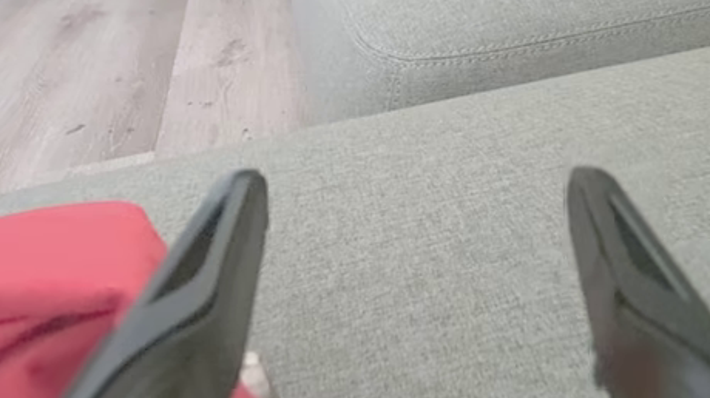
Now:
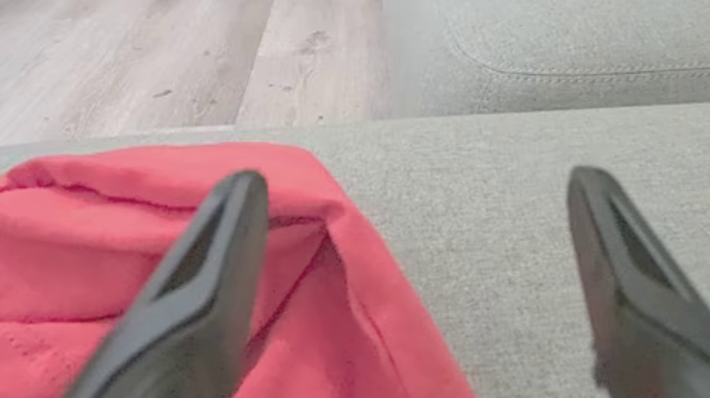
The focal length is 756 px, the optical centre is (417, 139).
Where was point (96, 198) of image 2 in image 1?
out of view
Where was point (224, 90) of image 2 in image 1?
[141, 115]
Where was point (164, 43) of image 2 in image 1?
[73, 76]
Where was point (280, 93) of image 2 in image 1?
[200, 110]
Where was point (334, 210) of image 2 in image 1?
[117, 303]
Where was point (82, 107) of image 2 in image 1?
out of view
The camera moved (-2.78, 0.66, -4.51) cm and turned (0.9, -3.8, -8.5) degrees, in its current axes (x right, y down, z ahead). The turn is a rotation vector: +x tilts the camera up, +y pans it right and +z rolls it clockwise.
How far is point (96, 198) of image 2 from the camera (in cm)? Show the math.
Match in image 1: out of view, so can't triangulate
Depth ≈ 20.9 cm
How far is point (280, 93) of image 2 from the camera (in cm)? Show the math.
Match in image 1: (200, 110)
Lens distortion: small
Without the rotation = (200, 110) rotated by (-0.9, 3.8, 8.5) degrees = (259, 95)
Shift in x = 259 - 280 = -21 px
Pixels from centre = 259 - 417 = -158 px
Depth = (focal length × move right - pixels from centre × move ahead) / shift = (756 × (-2.78) - (-158) × (-4.51)) / (-21) = (-2101.68 - 712.58) / (-21) = -2814.26 / (-21) = 134.0 cm
